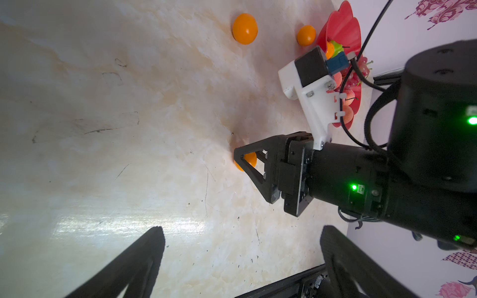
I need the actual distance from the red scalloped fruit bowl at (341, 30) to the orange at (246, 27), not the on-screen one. approximately 31.9 centimeters
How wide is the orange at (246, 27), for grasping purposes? approximately 3.2 centimeters
